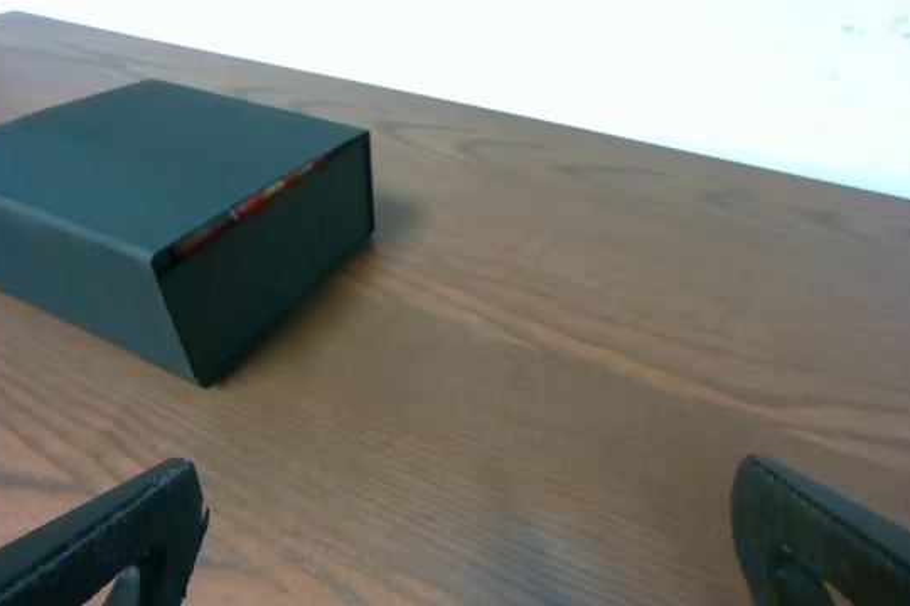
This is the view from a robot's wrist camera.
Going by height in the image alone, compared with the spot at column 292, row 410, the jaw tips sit lower.
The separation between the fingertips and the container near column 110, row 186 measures 28.8cm.
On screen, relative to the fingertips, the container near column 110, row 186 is higher.
